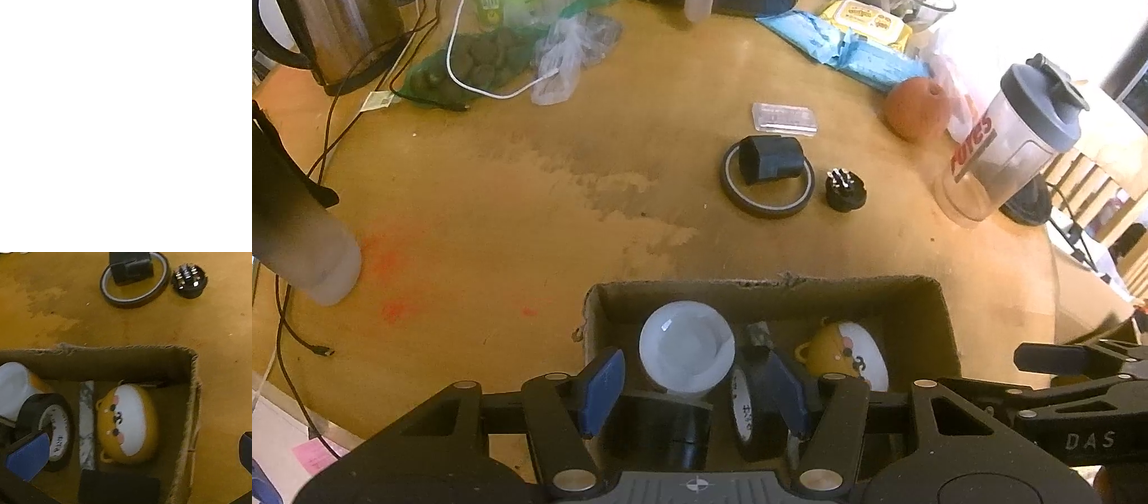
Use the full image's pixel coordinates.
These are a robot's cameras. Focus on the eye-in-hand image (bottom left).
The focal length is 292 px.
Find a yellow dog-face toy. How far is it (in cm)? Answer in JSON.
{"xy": [127, 424], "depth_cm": 22.9}
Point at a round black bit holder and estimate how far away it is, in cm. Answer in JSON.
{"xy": [189, 279], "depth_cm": 30.8}
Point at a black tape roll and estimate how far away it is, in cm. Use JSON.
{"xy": [50, 424], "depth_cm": 26.2}
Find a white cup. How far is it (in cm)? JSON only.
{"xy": [7, 388], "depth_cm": 25.9}
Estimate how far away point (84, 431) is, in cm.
27.8
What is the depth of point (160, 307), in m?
0.326
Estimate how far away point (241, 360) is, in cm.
27.5
